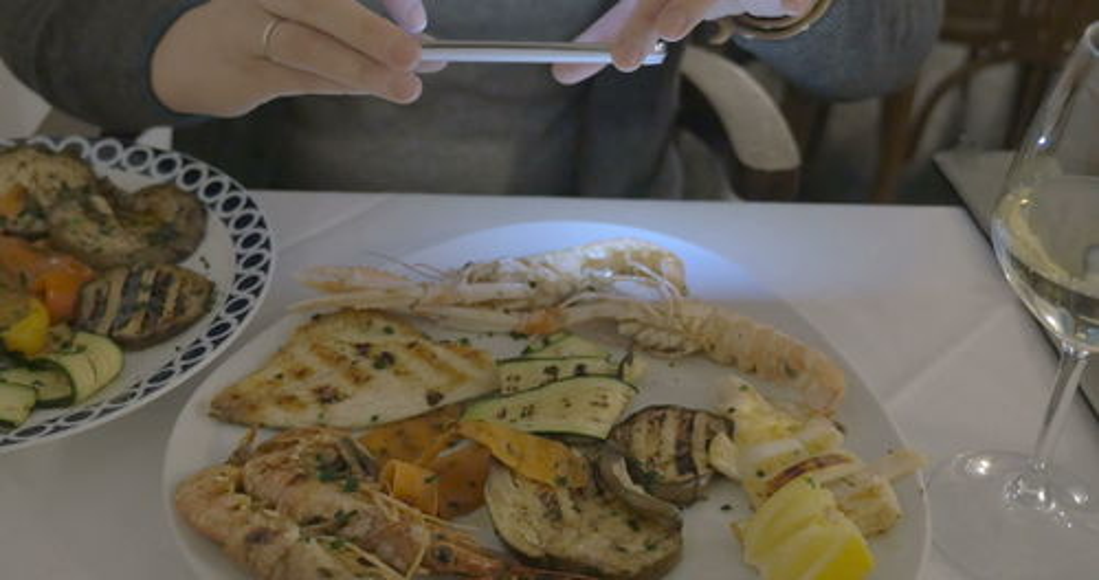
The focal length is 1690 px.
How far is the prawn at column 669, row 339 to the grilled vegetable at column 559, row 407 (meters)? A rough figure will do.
around 0.07 m
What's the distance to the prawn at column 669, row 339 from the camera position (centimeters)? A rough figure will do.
around 70 cm
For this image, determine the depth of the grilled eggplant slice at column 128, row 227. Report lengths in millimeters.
around 757 mm
